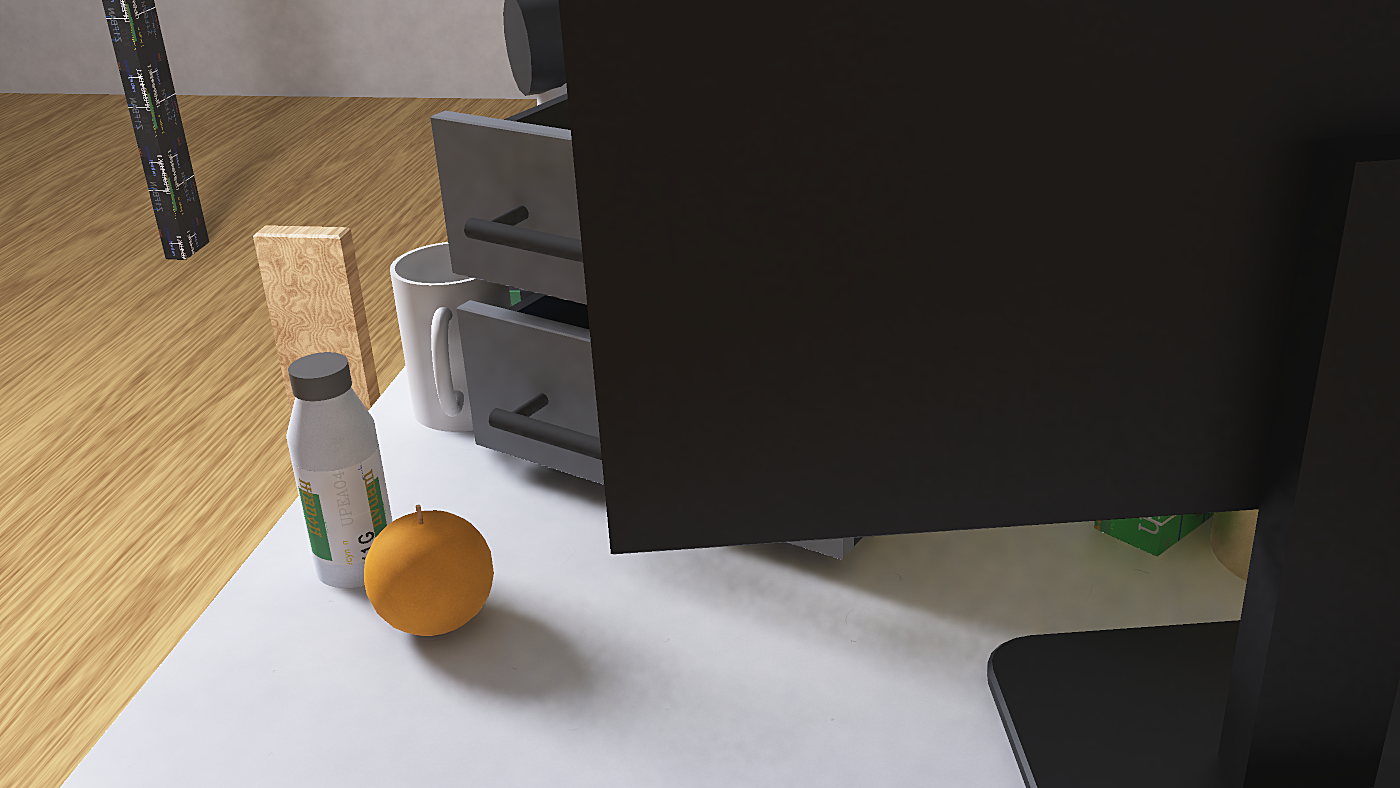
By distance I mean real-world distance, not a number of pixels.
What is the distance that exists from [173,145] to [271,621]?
275.6cm

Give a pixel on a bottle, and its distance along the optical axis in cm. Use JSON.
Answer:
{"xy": [336, 468], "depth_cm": 70.8}

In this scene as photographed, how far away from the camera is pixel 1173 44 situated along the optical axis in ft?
1.457

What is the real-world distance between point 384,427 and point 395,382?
6.5 centimetres

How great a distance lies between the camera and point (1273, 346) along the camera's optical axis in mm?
497

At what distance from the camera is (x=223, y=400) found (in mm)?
2612

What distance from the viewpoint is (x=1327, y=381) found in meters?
0.475

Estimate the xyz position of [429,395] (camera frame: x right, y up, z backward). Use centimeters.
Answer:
(-17.3, -0.1, -88.3)

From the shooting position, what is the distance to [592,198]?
458 mm

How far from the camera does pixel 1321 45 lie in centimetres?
44.7

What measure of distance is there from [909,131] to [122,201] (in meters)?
3.626

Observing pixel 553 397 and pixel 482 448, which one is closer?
pixel 553 397

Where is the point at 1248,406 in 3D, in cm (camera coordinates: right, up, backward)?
(20.2, -0.5, -50.9)

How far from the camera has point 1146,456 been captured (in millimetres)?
516

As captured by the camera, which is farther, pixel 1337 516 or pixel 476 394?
pixel 476 394

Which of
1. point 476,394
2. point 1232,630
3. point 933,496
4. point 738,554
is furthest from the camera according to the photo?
point 476,394

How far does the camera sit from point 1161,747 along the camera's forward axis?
0.591 m

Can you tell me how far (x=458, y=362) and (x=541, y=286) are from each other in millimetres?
140
